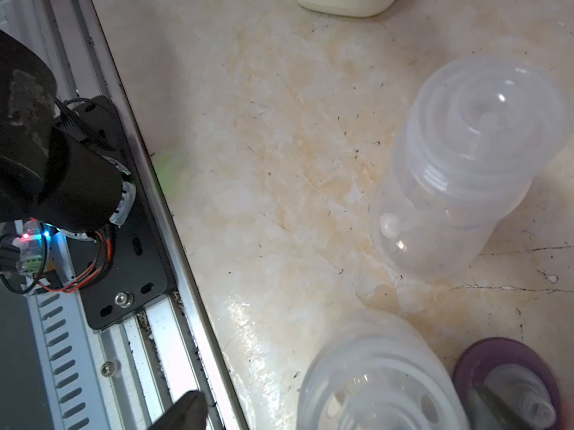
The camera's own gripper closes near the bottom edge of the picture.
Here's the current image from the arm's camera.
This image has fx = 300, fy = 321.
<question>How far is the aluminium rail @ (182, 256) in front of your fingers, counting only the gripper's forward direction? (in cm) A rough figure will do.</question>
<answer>16 cm</answer>
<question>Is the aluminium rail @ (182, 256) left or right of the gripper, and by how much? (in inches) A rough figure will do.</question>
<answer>5 in left</answer>
